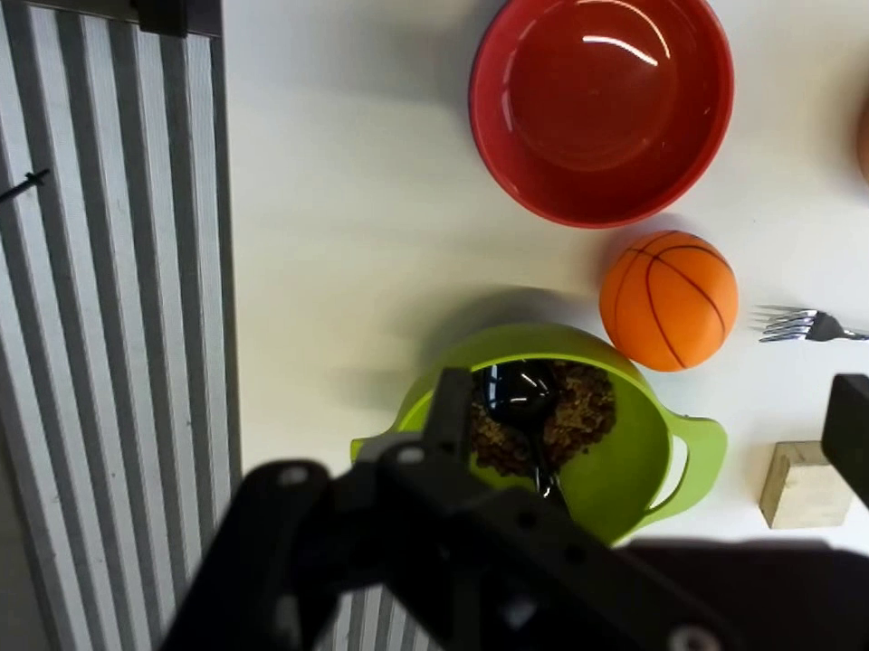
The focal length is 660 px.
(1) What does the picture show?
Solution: A robot gripper hovers over a white surface with a red bowl, a toy basketball, a fork, a wooden block and a green container holding brown bits and a black spoon.
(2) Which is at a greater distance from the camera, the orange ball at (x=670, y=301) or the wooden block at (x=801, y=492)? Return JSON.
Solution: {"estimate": "wooden block"}
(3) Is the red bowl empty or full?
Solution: Empty
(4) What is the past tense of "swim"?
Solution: Swam
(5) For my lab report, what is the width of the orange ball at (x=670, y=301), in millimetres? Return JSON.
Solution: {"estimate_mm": 86}
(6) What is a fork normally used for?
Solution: Eating food
